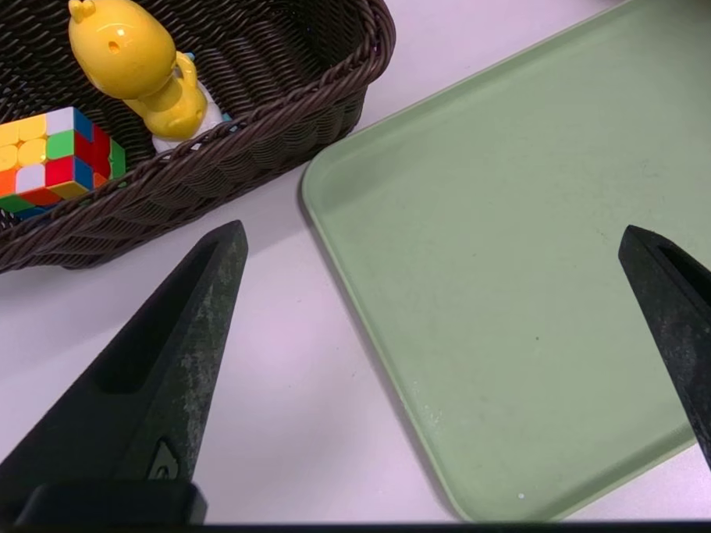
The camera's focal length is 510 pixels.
If a printer prints this photo starting from its top edge, which of the multicoloured cube located at (x=56, y=157) or the yellow duck toy located at (x=133, y=63) gets printed first? the yellow duck toy
For the yellow duck toy located at (x=133, y=63) to be kept by the crop, which half of the frame should be trimmed off, left or right? right
